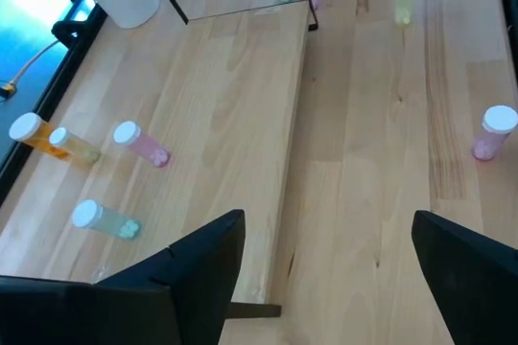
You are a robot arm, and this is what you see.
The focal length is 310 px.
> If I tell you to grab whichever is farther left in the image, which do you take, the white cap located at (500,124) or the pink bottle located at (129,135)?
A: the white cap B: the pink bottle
B
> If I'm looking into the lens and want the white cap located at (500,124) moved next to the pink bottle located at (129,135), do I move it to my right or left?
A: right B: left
A
